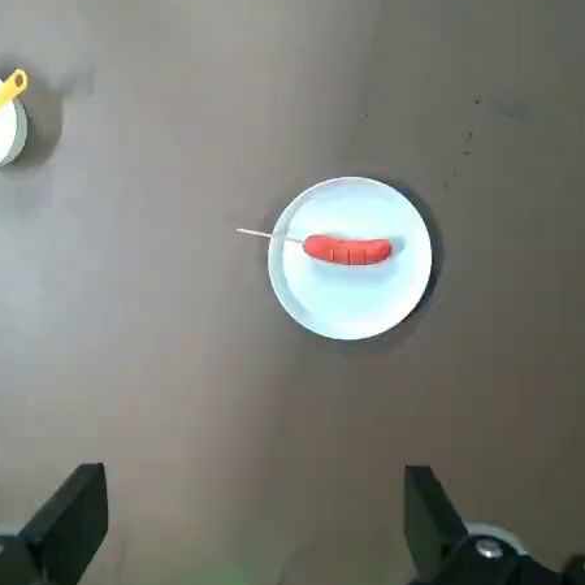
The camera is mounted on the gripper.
What horizontal-and-vertical displacement aligns the gripper with the red sausage at <329, 248>, in inches? Tell me briefly.

Just 2.1 inches to the right and 2.2 inches up.

does the gripper's pointing line pass within 1.6 inches of the white plate at <338, 300>
True or false?

false

How far in front of the tool tip does the red sausage at <329, 248> sit along the gripper's axis, ignoring sideways offset, in inches? Tell me briefly.

Around 16.1 inches forward.

How far forward is the white plate at <338, 300>, measured from the fingertips along where the gripper points, in inches? Tell me briefly.

17.3 inches in the pointing direction.

